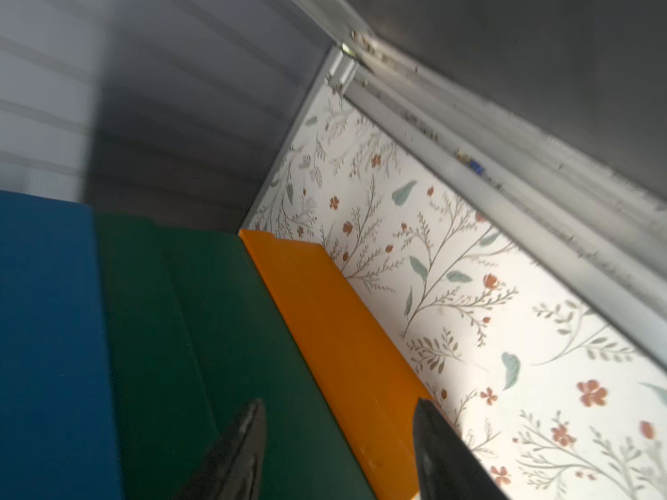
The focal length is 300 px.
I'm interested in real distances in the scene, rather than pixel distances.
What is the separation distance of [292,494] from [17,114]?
1.482ft

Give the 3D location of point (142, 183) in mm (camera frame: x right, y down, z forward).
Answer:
(-279, -91, 445)

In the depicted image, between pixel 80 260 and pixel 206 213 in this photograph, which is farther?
pixel 206 213

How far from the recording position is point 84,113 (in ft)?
1.19

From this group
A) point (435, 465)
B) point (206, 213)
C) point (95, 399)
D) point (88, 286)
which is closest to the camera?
point (435, 465)

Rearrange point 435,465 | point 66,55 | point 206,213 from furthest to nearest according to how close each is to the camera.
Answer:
1. point 206,213
2. point 66,55
3. point 435,465

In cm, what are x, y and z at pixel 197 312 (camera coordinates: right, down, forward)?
(-9.1, 3.9, 20.3)

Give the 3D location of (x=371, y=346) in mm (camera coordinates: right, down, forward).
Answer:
(36, 86, 282)

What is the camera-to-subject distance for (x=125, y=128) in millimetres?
393

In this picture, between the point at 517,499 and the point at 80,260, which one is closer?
the point at 80,260

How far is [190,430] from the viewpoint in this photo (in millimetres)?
148

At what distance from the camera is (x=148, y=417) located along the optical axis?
0.14 metres

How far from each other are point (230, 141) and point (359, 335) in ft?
1.16

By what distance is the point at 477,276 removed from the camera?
25.6 cm

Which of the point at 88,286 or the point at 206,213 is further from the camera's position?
the point at 206,213

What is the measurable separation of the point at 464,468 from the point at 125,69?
467mm

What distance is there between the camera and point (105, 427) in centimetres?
13.1

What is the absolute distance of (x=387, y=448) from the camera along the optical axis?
20.0 cm

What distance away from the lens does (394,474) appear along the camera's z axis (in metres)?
0.19

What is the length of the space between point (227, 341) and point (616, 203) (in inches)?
11.91

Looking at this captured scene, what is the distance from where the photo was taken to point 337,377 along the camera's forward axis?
225 mm

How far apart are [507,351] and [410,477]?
0.12 meters

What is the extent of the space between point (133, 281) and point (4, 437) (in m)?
0.09
